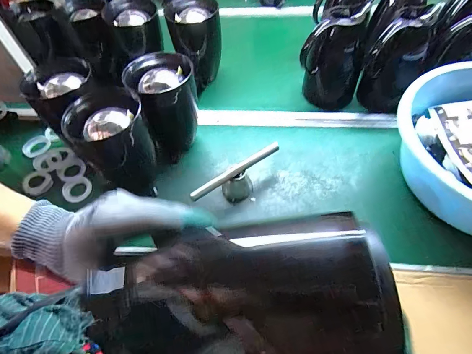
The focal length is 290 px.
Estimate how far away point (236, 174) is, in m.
0.54
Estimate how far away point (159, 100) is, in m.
0.56
